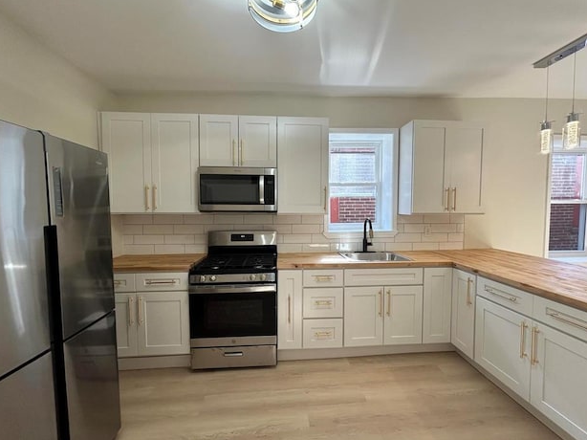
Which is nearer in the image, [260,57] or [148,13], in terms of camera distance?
[148,13]

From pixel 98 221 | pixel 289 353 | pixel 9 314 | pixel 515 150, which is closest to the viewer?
pixel 9 314

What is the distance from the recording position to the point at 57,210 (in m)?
1.18

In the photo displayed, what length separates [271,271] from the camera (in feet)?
7.72

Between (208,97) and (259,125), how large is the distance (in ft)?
2.31

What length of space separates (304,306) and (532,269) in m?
1.82

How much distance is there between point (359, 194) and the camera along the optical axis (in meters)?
3.14

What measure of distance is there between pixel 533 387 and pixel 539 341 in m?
0.31

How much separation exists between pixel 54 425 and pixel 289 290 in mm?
1609

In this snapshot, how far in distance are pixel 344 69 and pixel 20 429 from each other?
9.08 feet

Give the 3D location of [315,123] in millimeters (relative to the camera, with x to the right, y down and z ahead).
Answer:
(215, -917, 2634)

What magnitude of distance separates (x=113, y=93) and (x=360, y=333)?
3317mm

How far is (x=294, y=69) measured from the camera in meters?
2.28

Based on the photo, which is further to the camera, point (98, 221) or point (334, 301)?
point (334, 301)

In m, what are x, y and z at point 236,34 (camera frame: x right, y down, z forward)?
(-0.37, -1.21, 1.80)

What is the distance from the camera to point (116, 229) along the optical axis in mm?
2729

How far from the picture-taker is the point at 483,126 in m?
2.68

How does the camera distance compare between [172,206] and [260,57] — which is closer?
[260,57]

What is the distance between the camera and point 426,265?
2.47m

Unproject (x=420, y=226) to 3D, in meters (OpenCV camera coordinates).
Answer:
(1.40, 0.07, 3.04)

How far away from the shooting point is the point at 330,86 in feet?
8.66

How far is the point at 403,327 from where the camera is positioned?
250 cm

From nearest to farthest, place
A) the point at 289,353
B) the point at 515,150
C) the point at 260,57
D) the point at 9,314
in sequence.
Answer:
the point at 9,314 → the point at 260,57 → the point at 289,353 → the point at 515,150
